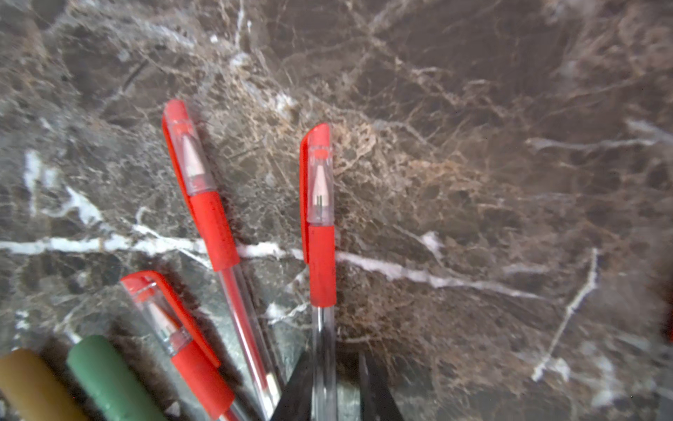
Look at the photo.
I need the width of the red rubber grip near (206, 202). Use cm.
1.1 cm
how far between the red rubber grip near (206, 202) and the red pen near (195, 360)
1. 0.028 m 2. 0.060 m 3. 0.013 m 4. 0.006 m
2
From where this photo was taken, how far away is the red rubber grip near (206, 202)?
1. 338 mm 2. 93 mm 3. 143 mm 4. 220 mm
2
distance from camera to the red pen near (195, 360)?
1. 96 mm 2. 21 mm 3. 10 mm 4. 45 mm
1
